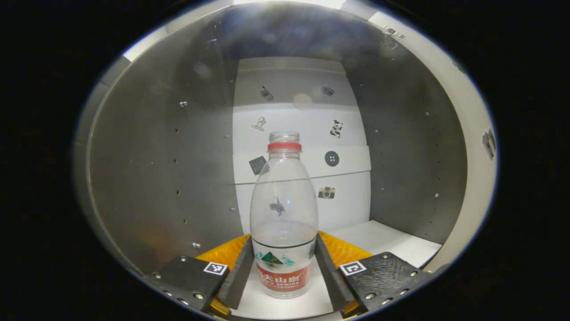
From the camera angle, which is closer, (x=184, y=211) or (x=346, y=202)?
(x=184, y=211)

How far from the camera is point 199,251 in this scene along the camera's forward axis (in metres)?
0.11

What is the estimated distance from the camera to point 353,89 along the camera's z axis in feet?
1.27

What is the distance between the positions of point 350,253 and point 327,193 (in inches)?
11.01

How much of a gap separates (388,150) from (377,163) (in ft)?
0.20

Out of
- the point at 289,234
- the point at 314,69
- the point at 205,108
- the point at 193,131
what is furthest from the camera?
the point at 314,69

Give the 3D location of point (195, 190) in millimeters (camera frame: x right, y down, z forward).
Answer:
(-108, 37, 148)

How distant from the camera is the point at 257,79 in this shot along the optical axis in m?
0.38

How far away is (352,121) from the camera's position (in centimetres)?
38.3

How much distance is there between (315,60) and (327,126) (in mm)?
330

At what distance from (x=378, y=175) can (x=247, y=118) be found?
40.4cm

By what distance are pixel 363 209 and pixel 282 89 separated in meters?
0.48

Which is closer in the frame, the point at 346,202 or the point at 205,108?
the point at 205,108

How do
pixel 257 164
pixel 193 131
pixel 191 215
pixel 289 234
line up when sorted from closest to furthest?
pixel 289 234, pixel 191 215, pixel 193 131, pixel 257 164

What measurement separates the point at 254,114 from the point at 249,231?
0.35 m

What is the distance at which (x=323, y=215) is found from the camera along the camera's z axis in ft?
1.16

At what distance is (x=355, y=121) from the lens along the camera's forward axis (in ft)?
1.26

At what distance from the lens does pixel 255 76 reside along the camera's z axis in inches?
14.80

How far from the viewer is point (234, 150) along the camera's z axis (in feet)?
1.12

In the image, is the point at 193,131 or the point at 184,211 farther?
the point at 193,131

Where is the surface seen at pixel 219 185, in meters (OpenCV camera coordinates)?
(-0.116, 0.044, 0.232)

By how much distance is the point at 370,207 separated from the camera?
1.208 feet

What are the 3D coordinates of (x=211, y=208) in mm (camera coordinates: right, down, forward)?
(-108, 76, 184)
